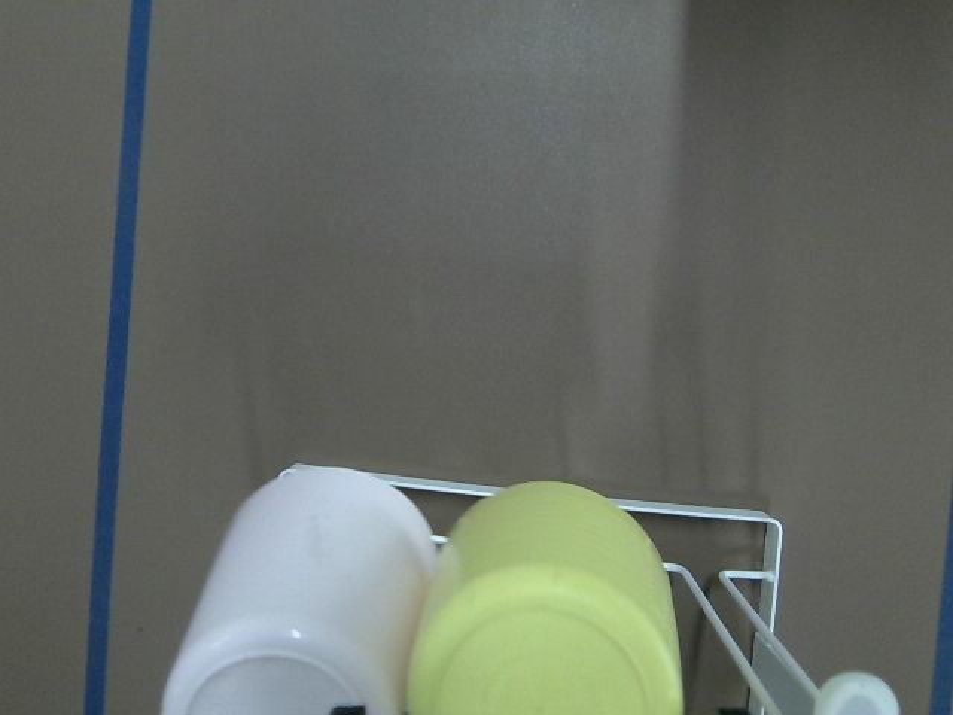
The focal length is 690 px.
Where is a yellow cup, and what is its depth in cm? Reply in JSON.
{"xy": [551, 617], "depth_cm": 16.3}
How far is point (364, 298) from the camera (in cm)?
32.4
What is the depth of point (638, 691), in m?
0.161
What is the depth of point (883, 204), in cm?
31.7
